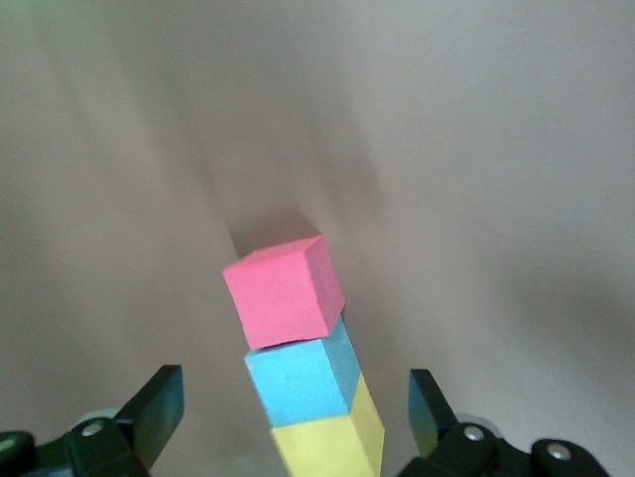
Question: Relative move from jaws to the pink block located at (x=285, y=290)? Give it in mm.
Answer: Left: 13 mm, up: 22 mm and forward: 94 mm

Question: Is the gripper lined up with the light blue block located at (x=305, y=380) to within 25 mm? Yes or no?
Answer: No

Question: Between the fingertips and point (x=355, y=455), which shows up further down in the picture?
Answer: Point (x=355, y=455)

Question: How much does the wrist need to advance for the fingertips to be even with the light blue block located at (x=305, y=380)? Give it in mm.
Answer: About 101 mm

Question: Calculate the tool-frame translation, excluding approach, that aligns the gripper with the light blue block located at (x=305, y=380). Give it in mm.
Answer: Left: 1 mm and down: 43 mm

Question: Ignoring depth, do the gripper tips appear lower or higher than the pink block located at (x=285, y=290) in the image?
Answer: Lower

